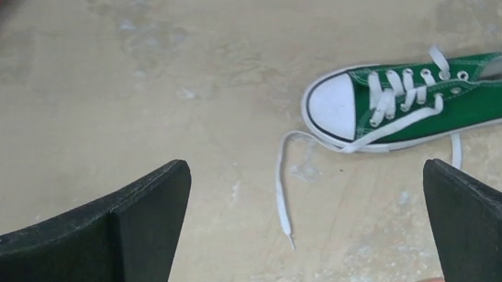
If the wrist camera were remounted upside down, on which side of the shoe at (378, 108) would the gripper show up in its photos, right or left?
right
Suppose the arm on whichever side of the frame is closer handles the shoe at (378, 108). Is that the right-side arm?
yes
